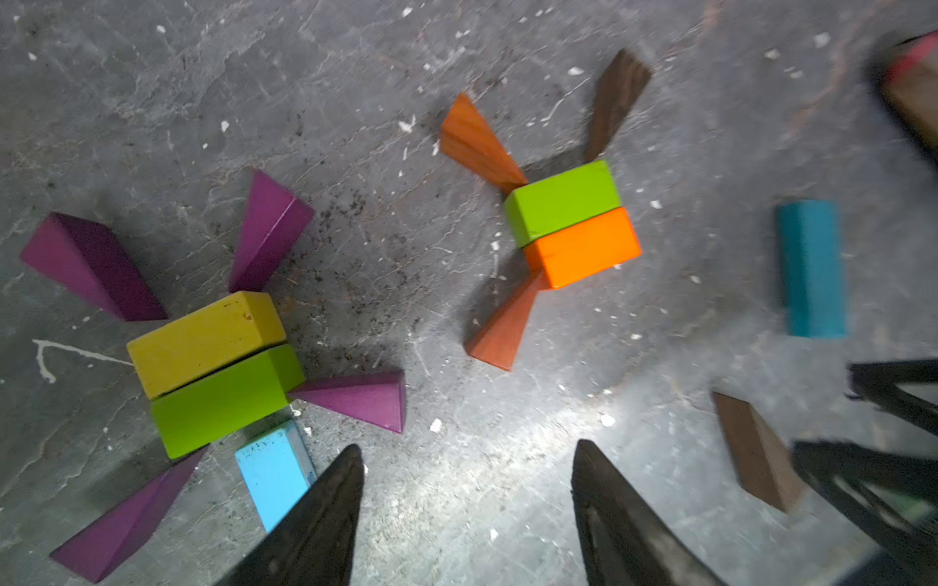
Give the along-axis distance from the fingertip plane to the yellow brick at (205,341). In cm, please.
Around 7 centimetres to go.
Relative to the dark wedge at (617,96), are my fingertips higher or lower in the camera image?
The fingertips are lower in the camera image.
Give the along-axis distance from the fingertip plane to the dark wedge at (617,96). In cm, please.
Around 17 centimetres to go.
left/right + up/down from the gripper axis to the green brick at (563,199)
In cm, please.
Move 6 centimetres to the right and 4 centimetres up.
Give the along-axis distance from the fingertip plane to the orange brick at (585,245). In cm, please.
Around 12 centimetres to go.
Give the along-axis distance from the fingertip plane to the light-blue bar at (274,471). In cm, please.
Around 5 centimetres to go.
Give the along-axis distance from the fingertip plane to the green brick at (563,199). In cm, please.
Around 13 centimetres to go.
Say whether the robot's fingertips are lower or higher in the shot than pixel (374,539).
The robot's fingertips are higher in the shot.
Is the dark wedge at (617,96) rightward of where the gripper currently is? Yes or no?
Yes.
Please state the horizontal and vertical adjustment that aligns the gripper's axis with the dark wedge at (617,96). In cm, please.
Aligning the claw with the dark wedge at (617,96) in the gripper frame takes 9 centimetres to the right and 9 centimetres up.
